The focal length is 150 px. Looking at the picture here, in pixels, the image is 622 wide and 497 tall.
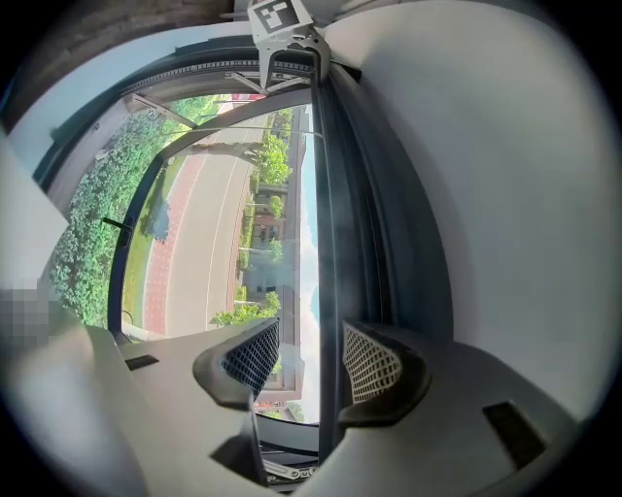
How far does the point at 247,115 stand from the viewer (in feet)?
1.261
